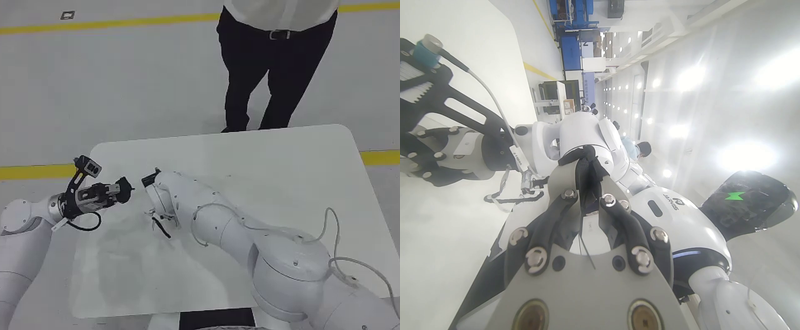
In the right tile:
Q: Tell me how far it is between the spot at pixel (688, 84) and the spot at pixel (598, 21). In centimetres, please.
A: 336.0 centimetres.
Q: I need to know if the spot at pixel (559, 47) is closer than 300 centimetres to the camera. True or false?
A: False.
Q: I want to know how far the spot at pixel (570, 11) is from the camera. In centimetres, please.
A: 414.9 centimetres.
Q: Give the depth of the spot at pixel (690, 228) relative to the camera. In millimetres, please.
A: 393 millimetres.
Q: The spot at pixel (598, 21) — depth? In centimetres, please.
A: 423.7 centimetres.
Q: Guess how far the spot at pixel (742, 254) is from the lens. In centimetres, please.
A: 283.8 centimetres.
